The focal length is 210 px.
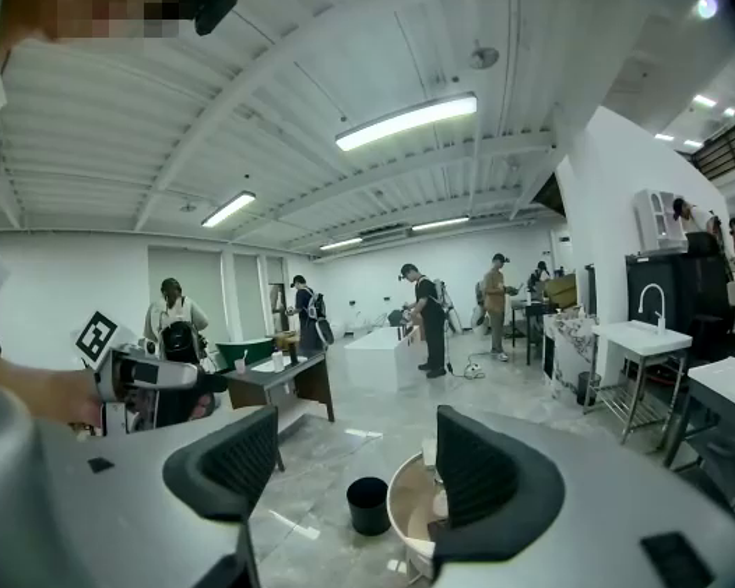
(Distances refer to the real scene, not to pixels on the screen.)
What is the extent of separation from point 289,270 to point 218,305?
6.666 feet

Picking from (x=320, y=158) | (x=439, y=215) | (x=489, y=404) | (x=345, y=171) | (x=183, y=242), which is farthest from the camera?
(x=439, y=215)

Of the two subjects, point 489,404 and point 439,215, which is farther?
point 439,215

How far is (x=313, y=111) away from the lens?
61.83 inches

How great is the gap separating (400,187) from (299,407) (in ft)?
11.940

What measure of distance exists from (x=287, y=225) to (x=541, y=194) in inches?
207.52

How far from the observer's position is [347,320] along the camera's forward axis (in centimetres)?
613.2

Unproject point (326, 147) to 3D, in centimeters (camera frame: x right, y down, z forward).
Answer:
(-45.7, -170.4, 214.3)

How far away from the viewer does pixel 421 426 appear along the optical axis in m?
1.760

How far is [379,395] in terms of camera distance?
2495mm

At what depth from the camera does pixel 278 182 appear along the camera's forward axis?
105.65 inches

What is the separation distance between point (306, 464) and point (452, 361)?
2857 mm

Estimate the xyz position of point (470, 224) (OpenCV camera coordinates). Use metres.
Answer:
(2.629, -1.800, 5.007)

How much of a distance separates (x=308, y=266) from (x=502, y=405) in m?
5.341

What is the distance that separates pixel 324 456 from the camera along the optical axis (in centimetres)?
145.1

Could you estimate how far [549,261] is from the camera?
4484 millimetres

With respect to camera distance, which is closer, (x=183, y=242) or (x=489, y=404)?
(x=489, y=404)

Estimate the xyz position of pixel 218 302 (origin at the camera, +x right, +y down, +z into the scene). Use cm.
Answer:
(-319.6, 15.2, 392.2)

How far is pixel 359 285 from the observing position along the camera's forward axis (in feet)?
19.749

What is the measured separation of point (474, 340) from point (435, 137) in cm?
414.6

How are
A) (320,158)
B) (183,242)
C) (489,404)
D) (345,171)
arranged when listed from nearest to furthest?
(489,404), (320,158), (345,171), (183,242)

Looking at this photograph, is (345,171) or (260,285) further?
(260,285)

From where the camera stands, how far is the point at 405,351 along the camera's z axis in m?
2.935
